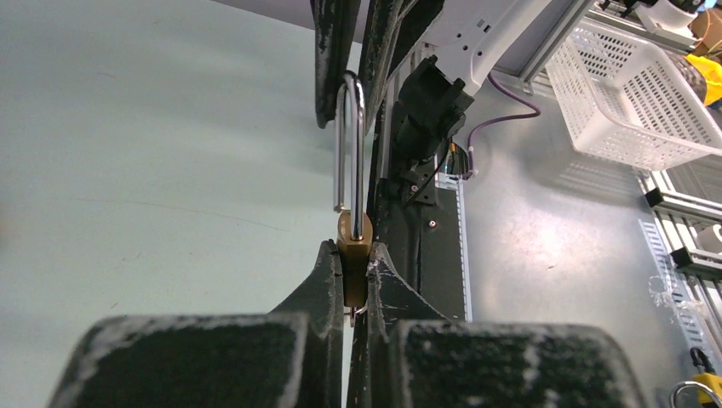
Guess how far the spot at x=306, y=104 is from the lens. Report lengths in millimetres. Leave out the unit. 575
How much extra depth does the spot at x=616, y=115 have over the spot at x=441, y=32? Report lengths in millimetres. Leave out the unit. 360
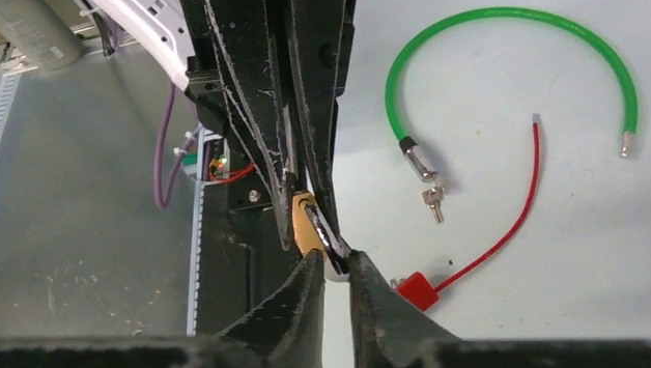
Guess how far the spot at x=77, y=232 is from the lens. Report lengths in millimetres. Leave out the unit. 580
